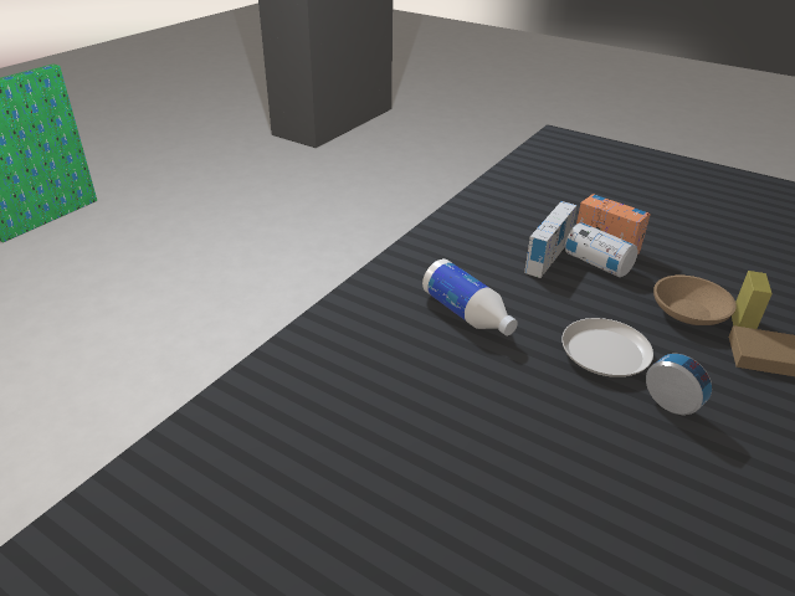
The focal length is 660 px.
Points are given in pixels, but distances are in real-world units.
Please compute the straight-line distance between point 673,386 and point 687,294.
~0.31 m.
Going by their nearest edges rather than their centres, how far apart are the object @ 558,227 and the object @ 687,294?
~0.19 m.
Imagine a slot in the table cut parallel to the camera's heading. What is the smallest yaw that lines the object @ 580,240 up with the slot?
~45°.
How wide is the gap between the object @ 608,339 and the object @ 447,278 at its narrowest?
~0.07 m.
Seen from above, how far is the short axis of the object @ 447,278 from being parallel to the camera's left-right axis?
~38°.
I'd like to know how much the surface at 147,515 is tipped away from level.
~0°.
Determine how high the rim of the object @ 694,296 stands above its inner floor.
~0.03 m.
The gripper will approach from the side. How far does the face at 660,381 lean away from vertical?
~0°.
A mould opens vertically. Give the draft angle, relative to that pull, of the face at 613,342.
~90°.
